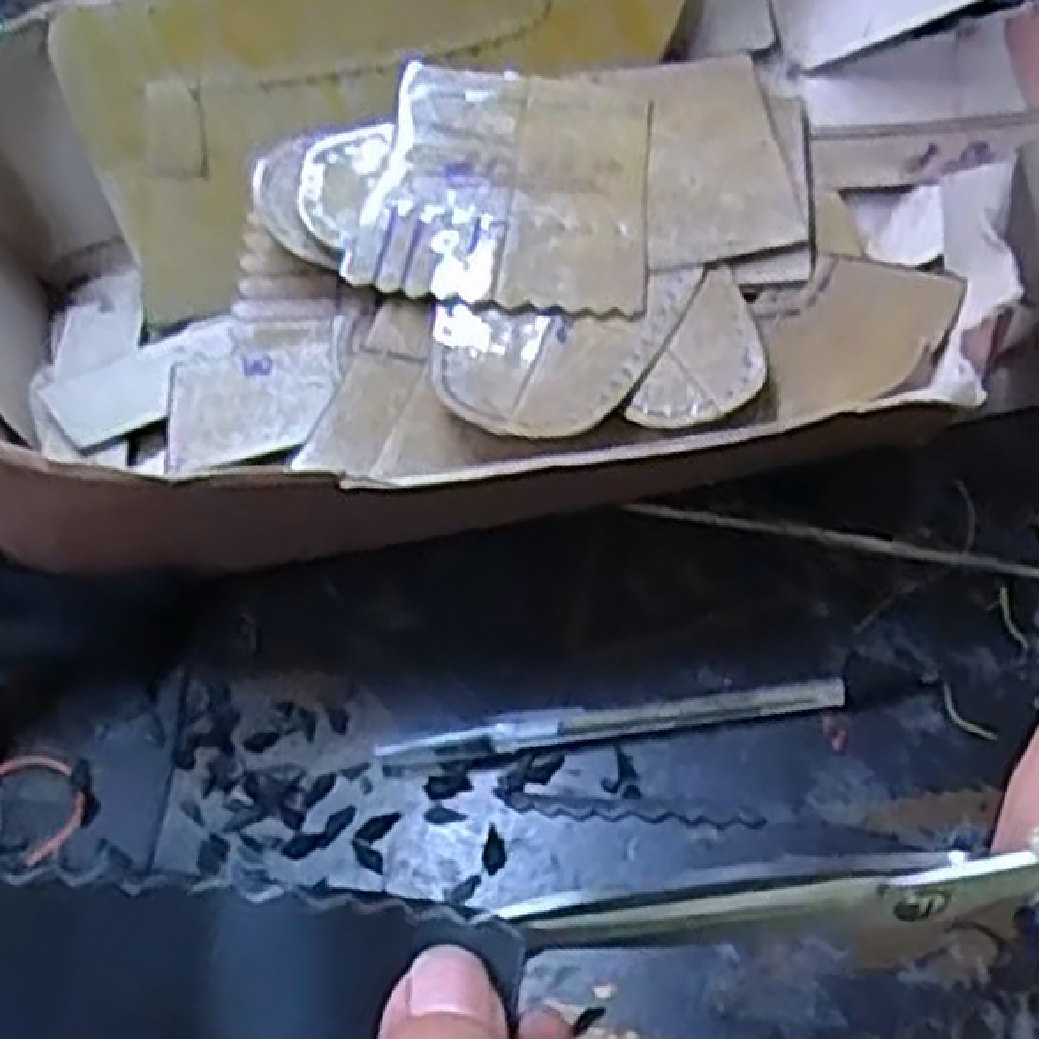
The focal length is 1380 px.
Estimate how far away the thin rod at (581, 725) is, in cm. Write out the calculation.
Opposite edges: (371, 754), (846, 695)
True span: about 13.7 cm
Span in the image = sqrt((846 - 371)^2 + (754 - 695)^2) = 479 px
Distance = focal length * true span / span in the image = 1380 * 13.7 / 479 = 39.5 cm
